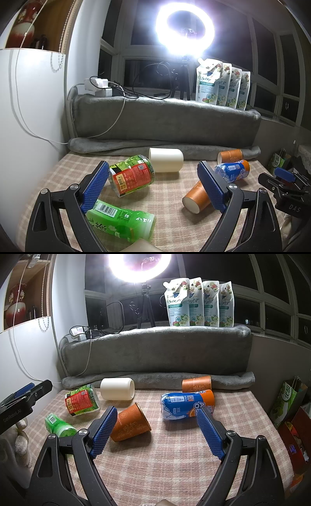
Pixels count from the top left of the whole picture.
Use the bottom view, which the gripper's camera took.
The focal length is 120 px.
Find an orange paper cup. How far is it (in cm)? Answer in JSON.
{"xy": [131, 422], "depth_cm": 22.2}
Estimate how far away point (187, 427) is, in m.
0.259
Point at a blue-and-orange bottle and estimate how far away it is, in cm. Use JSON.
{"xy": [187, 405], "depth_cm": 25.4}
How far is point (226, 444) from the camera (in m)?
0.062
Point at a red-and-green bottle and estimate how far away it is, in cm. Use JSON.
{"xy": [82, 402], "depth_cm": 28.4}
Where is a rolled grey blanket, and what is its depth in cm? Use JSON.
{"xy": [155, 350], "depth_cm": 40.5}
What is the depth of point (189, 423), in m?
0.267
